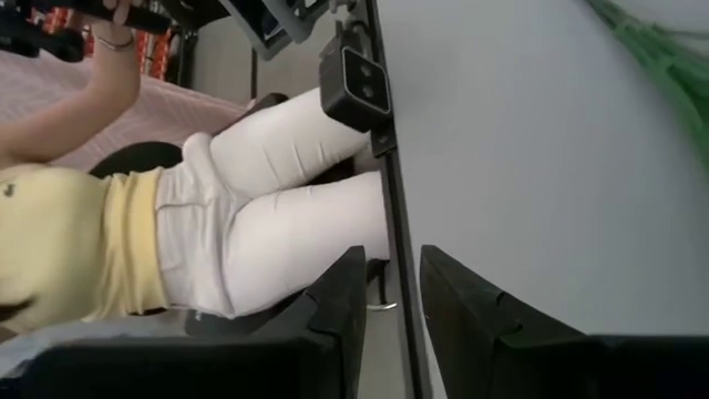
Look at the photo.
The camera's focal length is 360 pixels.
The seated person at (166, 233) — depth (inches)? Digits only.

25.2

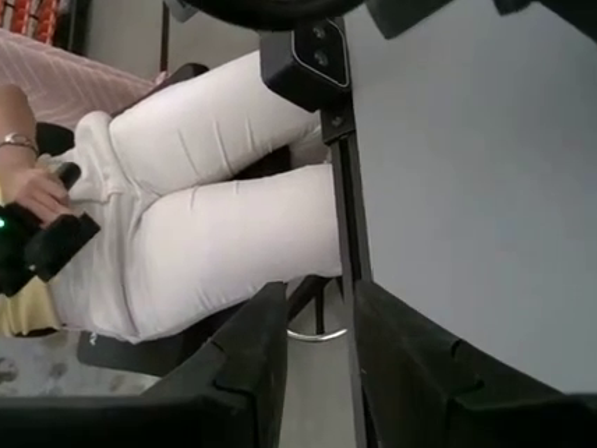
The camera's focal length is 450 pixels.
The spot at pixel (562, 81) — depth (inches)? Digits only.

7.3

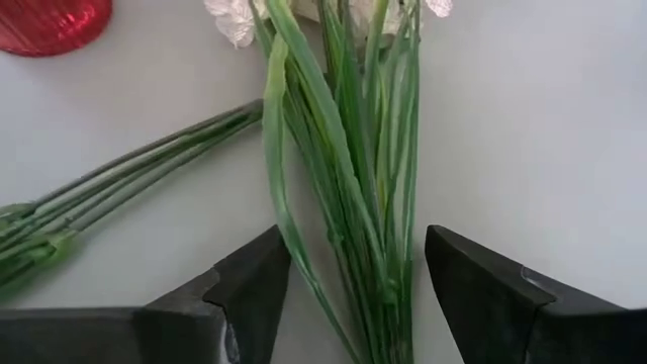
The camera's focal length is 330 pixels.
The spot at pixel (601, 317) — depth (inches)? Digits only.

1.8

